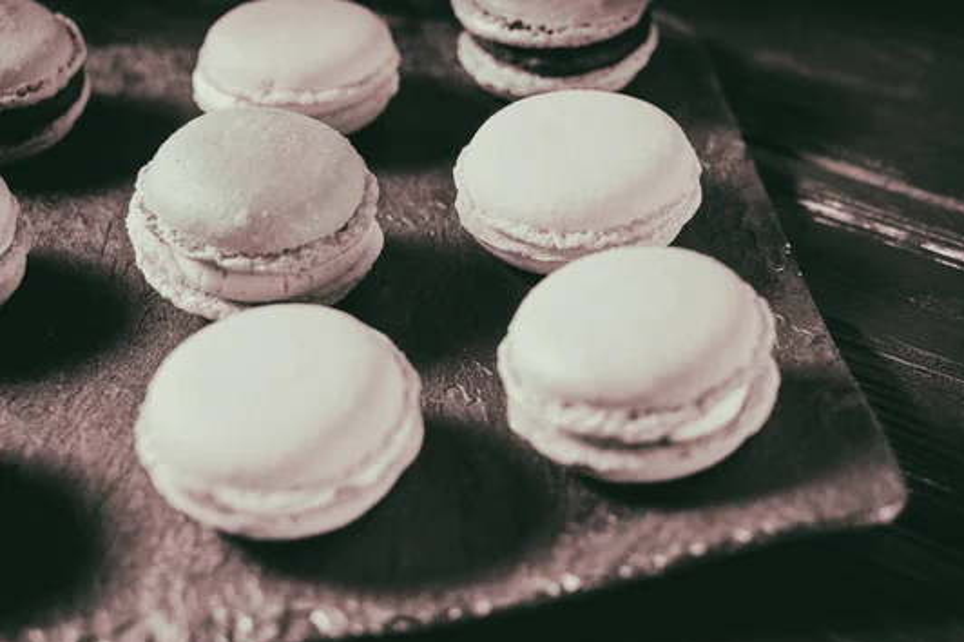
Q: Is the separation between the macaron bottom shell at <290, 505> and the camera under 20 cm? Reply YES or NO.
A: NO.
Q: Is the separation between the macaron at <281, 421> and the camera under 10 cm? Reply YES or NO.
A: NO.
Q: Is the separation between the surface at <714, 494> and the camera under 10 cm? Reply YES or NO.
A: NO.
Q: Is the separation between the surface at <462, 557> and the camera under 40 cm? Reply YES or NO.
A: YES.
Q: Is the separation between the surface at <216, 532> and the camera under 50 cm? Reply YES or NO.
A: YES.
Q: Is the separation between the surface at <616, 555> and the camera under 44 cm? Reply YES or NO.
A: YES.
